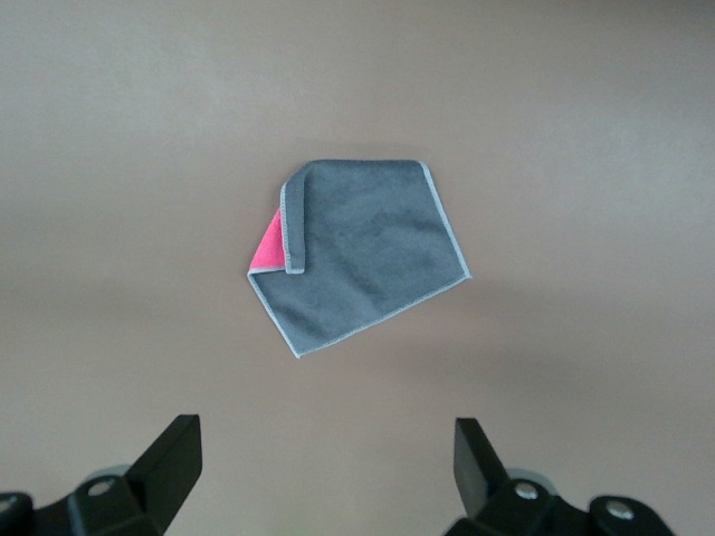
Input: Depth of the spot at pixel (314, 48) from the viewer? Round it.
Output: It's 18 inches away.
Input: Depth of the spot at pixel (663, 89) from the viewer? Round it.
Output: It's 19 inches away.
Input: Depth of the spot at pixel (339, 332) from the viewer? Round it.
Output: It's 21 inches away.
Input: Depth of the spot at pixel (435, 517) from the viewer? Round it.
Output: It's 23 inches away.
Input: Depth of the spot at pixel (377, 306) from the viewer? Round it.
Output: It's 21 inches away.
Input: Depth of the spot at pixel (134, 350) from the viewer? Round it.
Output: It's 21 inches away.
